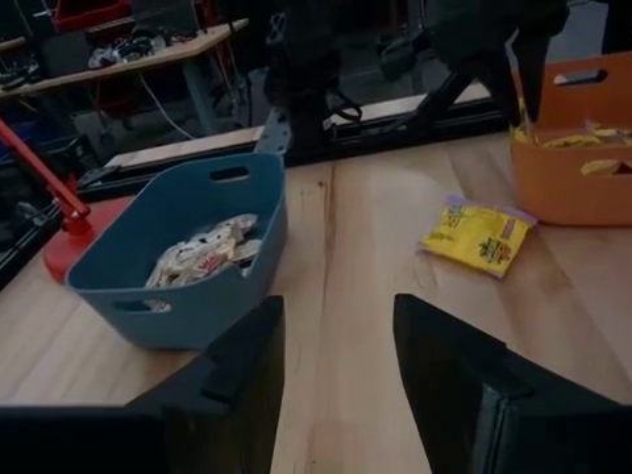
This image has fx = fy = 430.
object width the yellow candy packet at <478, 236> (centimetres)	6.8
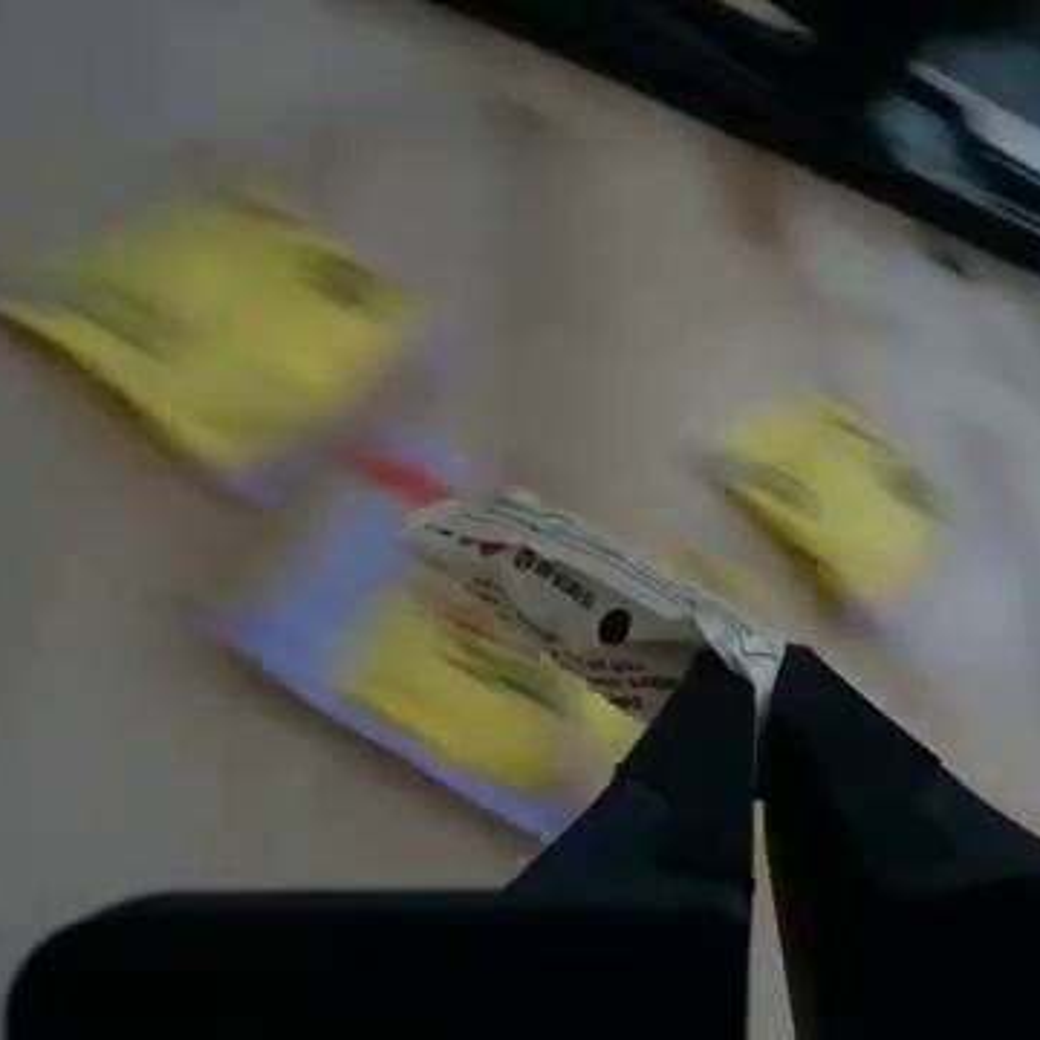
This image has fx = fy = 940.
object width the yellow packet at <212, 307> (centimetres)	7.2
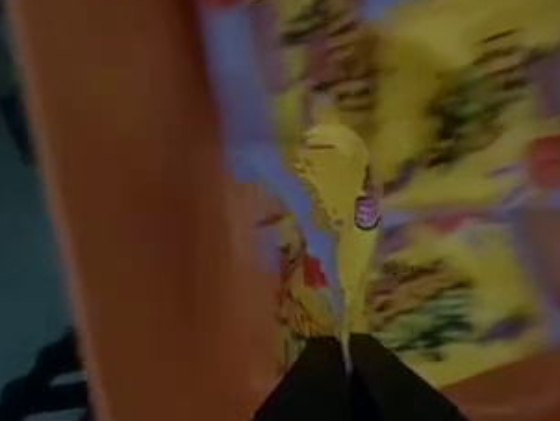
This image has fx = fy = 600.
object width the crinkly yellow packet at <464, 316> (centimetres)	5.3
